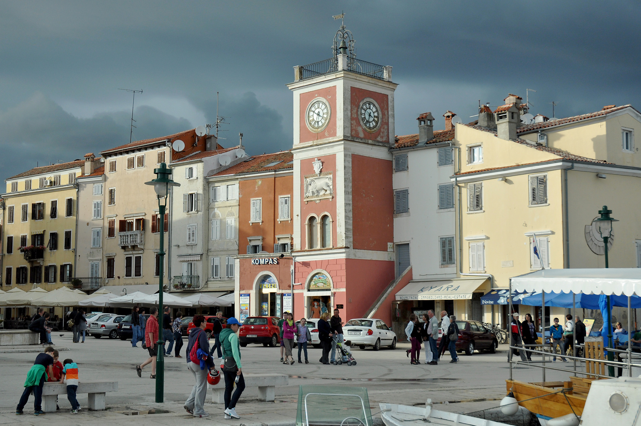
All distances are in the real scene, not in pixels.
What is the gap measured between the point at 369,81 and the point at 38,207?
35953 millimetres

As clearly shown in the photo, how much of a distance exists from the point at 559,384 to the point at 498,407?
3.93 feet

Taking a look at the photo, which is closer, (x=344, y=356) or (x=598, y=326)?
(x=344, y=356)

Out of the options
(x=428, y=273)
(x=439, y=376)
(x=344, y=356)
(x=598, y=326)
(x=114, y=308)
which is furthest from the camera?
(x=114, y=308)

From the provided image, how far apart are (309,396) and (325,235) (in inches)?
1394

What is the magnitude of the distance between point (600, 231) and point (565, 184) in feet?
54.2

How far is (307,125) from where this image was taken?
152 feet

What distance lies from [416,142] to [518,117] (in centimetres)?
585

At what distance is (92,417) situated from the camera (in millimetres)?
12609

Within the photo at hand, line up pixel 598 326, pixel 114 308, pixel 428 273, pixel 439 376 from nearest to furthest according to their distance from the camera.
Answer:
pixel 439 376, pixel 598 326, pixel 428 273, pixel 114 308

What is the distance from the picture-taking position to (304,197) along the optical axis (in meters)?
45.9

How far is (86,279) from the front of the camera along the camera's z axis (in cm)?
6250

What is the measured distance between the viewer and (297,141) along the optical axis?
46.9 metres

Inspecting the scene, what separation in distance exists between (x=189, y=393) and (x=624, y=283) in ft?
28.5

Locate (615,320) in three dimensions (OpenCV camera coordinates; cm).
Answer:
(1337, 485, 3581)

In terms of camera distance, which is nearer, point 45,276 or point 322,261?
point 322,261

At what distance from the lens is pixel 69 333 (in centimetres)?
5081

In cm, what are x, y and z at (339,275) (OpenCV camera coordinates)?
(105, 342, 4350)

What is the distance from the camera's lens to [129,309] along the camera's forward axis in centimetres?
5788

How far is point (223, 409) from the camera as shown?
45.5 feet

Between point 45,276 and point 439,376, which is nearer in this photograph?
point 439,376

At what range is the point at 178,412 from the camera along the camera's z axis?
13.1 metres

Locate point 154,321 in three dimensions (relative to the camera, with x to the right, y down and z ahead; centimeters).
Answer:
(-408, 267, 1944)
